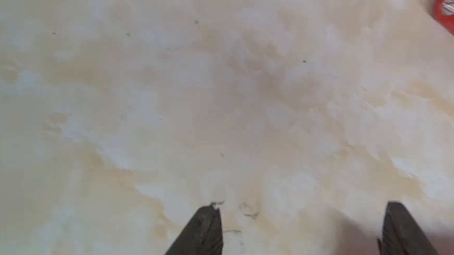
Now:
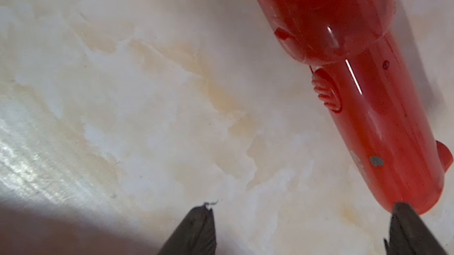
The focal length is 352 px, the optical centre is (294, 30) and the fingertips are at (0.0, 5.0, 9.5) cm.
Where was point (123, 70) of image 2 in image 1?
[394, 113]
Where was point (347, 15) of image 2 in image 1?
out of view
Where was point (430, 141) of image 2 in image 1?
out of view
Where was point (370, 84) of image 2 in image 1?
out of view
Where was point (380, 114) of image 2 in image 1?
out of view
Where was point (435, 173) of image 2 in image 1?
out of view
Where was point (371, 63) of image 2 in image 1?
out of view
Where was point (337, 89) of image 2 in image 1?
out of view
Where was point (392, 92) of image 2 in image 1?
out of view
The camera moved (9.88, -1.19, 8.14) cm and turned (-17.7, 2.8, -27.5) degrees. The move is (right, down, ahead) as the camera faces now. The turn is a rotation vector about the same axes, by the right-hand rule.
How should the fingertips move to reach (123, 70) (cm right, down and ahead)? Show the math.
Same point in image 1: (394, 113)
Lens distortion: small
Without the rotation = (394, 113) rotated by (17.7, -2.8, 27.5) degrees = (351, 37)
Disparity in x = 351 - 123 = 228 px
Pixels from centre = 351 - 294 = 57 px
Depth = (focal length * move right - pixels from centre * move ahead) / disparity = (352 * 9.88 - 57 * 8.14) / 228 = (3477.76 - 463.98) / 228 = 3013.78 / 228 = 13.2 cm
Right of the camera = (x - centre x) * depth / focal length = (123 - 294) * 13.2 / 352 = -6.4 cm
Down from the camera = (y - centre y) * depth / focal length = (70 - 30) * 13.2 / 352 = 1.5 cm
From the fingertips = (right, down, depth) - fingertips = (-6.4, 1.5, 13.2) - (0.0, 5.0, 9.5) = (-6.4, -3.5, 3.7) cm
Between the fingers? no
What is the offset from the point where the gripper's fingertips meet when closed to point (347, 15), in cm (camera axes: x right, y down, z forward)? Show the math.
Same point in image 1: out of view, so can't triangulate
Depth by eye ≈ 11.0 cm
Right of the camera = (x - centre x) * depth / focal length = (347 - 294) * 11.0 / 352 = 1.7 cm
Down from the camera = (y - centre y) * depth / focal length = (15 - 30) * 11.0 / 352 = -0.5 cm
From the fingertips = (right, down, depth) - fingertips = (1.7, -0.5, 11.0) - (0.0, 5.0, 9.5) = (1.7, -5.5, 1.5) cm
Between the fingers? no
